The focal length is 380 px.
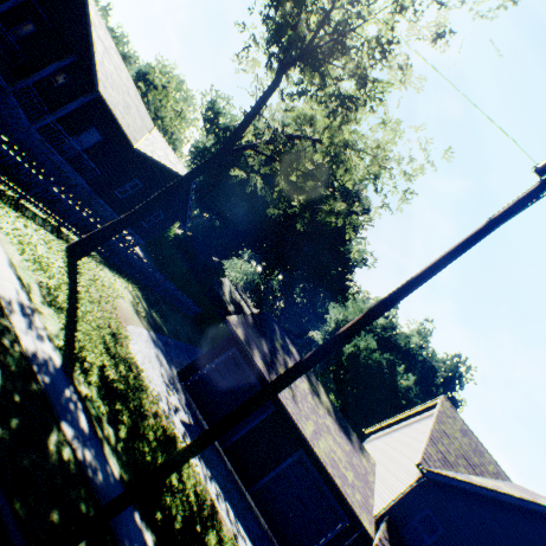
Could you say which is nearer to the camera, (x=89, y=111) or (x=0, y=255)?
(x=0, y=255)

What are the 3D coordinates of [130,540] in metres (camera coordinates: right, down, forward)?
(-2.59, 4.85, 7.19)

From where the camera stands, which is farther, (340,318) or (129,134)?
(340,318)

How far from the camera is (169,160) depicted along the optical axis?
2484 cm

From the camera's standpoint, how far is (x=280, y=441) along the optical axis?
17778mm

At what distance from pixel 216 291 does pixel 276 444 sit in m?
35.2

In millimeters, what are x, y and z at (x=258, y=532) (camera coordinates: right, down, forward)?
(-558, 9967, 15234)

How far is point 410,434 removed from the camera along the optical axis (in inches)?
888

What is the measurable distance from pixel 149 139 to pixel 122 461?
20.6 meters

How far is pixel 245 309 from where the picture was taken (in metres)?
54.8

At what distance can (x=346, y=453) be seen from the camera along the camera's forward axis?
63.4 ft

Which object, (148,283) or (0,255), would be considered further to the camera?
(148,283)

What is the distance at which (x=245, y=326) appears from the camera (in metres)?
19.2

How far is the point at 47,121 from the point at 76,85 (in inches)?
327

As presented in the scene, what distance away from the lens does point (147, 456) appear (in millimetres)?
10051

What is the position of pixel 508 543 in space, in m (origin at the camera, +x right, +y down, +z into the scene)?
(9.94, 11.34, 16.70)

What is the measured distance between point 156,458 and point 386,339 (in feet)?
160

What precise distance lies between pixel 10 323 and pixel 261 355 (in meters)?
12.0

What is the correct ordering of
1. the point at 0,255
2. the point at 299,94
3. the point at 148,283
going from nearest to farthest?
1. the point at 0,255
2. the point at 299,94
3. the point at 148,283

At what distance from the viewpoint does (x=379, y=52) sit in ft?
35.1

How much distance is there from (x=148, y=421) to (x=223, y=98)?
3824 cm

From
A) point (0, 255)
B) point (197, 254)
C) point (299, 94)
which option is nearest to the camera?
point (0, 255)

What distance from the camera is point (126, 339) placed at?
14.6m
